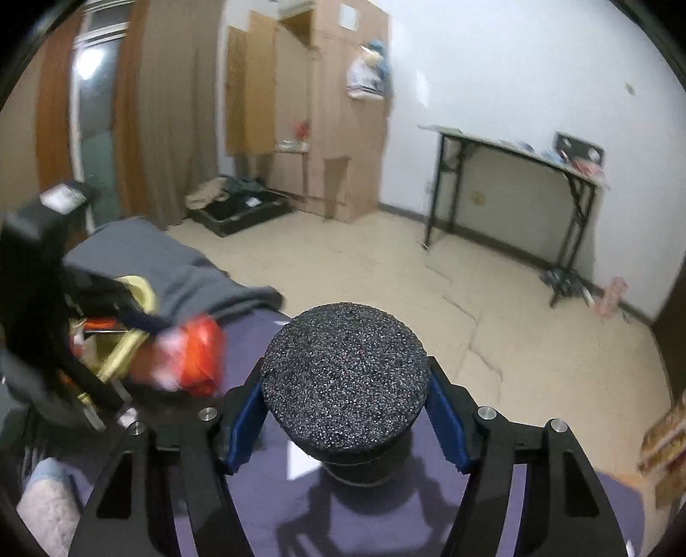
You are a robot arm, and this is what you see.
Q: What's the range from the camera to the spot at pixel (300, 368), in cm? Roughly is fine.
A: 10 cm
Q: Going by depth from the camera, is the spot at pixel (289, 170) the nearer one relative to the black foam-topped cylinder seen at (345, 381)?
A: No
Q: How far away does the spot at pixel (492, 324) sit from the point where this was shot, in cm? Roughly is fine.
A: 123 cm
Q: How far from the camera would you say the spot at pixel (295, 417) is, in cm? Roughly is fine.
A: 9 cm
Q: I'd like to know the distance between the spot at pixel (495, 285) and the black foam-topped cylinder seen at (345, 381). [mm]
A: 1691 mm
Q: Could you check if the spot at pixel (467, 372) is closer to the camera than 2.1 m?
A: Yes
